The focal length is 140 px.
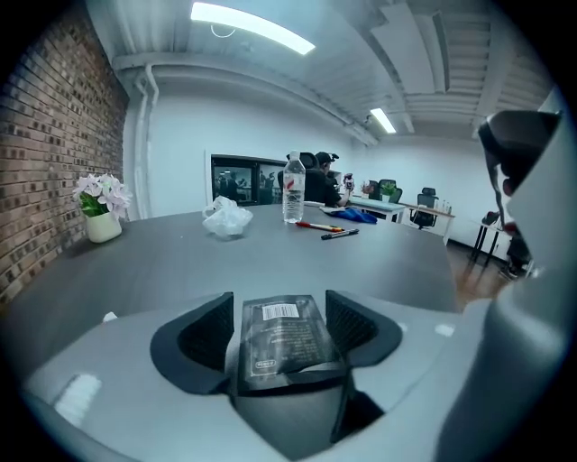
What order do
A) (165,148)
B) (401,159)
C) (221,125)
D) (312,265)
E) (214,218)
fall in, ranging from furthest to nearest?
(401,159) > (221,125) > (165,148) > (214,218) > (312,265)

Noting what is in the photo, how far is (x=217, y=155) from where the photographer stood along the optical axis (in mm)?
1899

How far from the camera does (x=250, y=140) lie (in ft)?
6.867

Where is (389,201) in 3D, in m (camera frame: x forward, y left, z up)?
(1.562, -1.434, 0.368)

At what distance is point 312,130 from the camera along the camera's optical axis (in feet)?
8.739

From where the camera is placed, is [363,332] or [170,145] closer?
[363,332]

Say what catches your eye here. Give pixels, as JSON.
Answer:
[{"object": "packet", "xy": [280, 341]}]

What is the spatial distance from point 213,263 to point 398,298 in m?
0.263

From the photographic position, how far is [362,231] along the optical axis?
1.228ft

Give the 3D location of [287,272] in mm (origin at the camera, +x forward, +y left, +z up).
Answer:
(187, -6, -62)

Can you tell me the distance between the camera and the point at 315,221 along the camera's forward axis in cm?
46.0

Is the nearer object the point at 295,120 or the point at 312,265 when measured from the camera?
the point at 312,265

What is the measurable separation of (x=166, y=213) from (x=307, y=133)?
309.4 cm

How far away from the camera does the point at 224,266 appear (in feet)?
0.639

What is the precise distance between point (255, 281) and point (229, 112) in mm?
2657

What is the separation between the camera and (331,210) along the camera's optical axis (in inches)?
23.30

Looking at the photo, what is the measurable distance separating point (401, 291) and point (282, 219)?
38.4cm

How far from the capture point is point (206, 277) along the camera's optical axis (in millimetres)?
167
